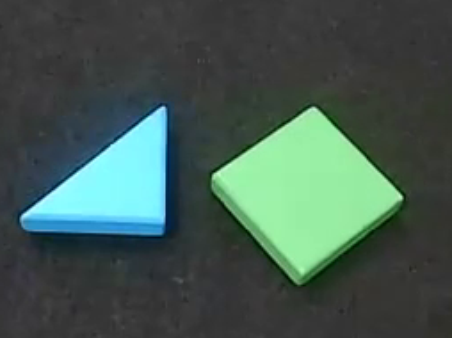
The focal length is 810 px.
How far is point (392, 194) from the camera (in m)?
0.201
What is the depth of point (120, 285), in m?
0.195
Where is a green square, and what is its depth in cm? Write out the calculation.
Pixel: (303, 189)
Endpoints: (262, 141), (351, 245)
Size in the image = √((351 - 262)² + (245 - 141)²) = 137 px
True size ≈ 3.5 cm
Depth = focal length · true size / size in the image = 810 · 3.5 / 137 = 20.7 cm
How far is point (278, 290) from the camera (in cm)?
19.8
